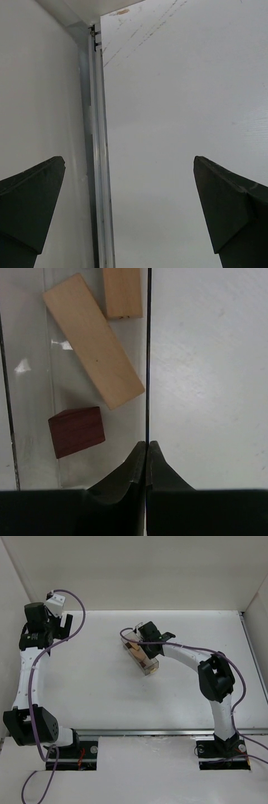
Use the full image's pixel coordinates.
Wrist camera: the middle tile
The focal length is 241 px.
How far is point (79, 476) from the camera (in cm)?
20.6
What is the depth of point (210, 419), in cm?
22.5
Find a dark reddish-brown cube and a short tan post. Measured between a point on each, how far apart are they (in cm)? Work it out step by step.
Dark reddish-brown cube: pixel (75, 430), depth ≈ 17.4 cm
Short tan post: pixel (122, 293), depth ≈ 15.9 cm
Offset in the image plane ≈ 9.9 cm
Depth offset = 17.4 − 15.9 = 1.5 cm
Total distance = √(offset in the image plane² + depth offset²) = √(9.9² + 1.5²) = 10.0 cm
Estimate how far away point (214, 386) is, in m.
0.218
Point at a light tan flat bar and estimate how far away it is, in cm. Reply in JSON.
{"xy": [93, 340], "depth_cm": 15.9}
